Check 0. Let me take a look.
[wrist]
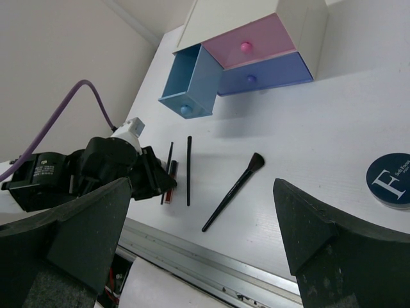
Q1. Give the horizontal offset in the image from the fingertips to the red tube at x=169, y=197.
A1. left 8.8 cm

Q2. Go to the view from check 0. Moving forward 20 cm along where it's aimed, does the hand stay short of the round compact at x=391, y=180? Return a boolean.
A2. false

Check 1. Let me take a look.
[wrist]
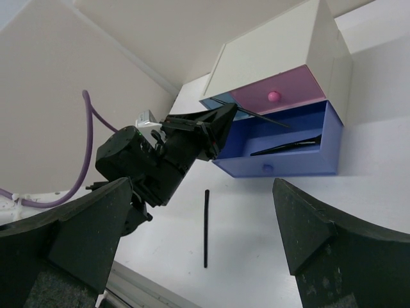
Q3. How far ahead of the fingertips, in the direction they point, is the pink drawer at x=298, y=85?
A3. about 24.7 cm

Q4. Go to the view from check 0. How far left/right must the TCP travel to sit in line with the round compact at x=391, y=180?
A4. right 21.8 cm

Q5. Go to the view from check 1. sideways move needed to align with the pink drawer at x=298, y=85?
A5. right 13.9 cm

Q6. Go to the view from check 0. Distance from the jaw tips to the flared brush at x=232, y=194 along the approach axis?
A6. about 15.4 cm

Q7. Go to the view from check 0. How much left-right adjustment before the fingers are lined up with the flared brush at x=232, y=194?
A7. right 4.4 cm

